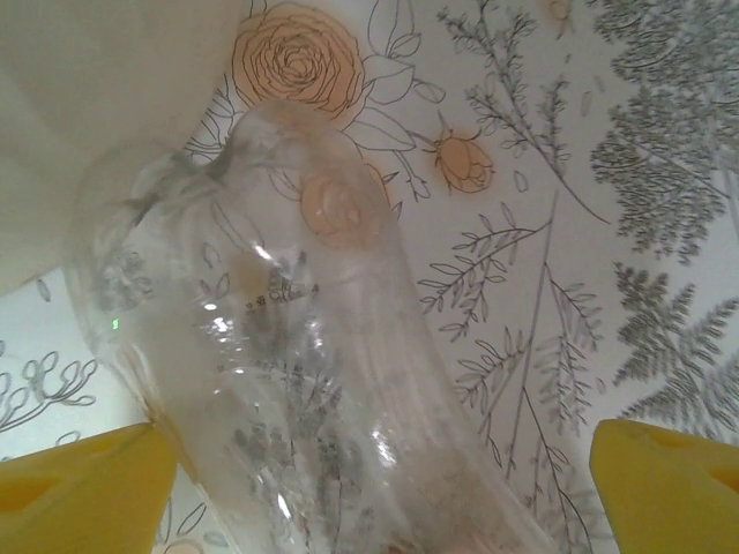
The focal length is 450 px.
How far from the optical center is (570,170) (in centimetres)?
14.9

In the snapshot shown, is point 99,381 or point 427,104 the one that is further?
point 427,104

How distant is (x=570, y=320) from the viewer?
0.14 m

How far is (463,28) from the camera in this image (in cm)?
14.4

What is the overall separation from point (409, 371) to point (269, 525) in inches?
2.19

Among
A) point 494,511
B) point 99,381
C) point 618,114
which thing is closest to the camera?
point 99,381

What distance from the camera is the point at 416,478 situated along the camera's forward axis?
129 millimetres

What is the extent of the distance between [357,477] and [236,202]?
8.3 cm

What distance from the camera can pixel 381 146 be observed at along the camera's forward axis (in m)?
0.13

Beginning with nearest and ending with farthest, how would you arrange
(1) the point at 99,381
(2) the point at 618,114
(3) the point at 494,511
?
(1) the point at 99,381 → (3) the point at 494,511 → (2) the point at 618,114

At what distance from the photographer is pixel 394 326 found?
13.1 cm

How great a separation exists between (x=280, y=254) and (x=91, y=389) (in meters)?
0.06

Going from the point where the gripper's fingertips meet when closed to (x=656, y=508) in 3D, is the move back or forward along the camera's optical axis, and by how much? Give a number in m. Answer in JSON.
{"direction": "back", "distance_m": 0.020}

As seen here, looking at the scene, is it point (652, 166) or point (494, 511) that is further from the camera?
point (652, 166)

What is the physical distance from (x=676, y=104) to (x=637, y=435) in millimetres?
138

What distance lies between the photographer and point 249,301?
0.12 metres

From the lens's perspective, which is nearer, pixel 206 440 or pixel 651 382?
pixel 206 440

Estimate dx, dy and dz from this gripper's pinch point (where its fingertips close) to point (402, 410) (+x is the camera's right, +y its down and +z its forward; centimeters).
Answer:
(0.7, 0.4, 3.6)

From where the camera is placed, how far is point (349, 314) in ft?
0.42

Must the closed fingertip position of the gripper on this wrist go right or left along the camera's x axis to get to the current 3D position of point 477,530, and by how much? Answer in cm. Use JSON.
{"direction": "right", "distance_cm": 2.9}

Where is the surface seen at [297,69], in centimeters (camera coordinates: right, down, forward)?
(-2.2, -6.0, 13.0)

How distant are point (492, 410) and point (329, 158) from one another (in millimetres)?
89

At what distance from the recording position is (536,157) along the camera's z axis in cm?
14.7

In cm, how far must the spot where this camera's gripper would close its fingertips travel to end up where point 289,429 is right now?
3.8

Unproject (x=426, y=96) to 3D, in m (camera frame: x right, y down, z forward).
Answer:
(0.016, -0.056, 0.139)

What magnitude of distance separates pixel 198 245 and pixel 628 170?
0.469 feet

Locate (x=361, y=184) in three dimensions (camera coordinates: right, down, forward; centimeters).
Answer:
(-0.3, -2.7, 13.2)
